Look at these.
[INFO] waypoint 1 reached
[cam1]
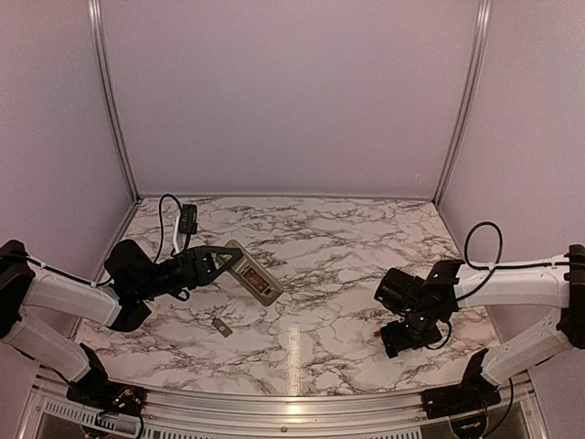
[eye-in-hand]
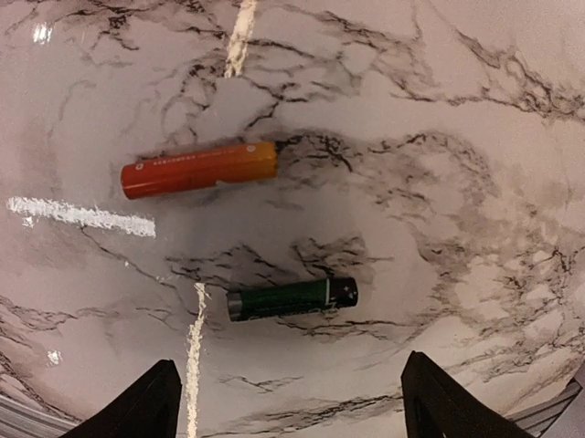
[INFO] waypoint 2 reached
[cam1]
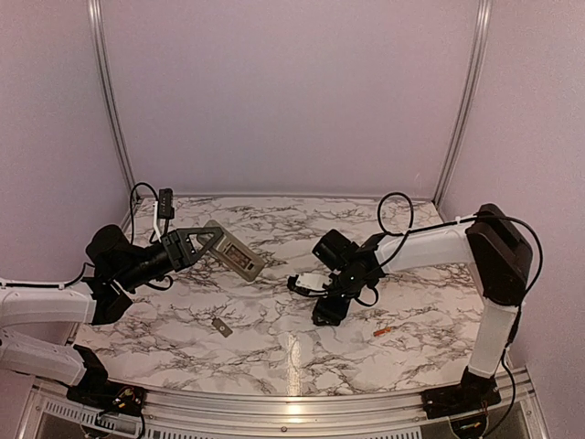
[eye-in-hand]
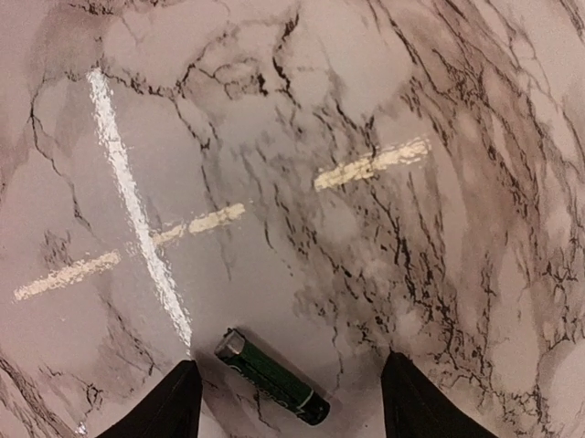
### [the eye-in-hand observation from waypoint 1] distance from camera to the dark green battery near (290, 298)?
Roughly 9.7cm

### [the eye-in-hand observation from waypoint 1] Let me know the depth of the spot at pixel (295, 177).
Roughly 9.2cm

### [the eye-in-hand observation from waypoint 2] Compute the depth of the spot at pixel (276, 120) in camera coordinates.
Roughly 8.7cm

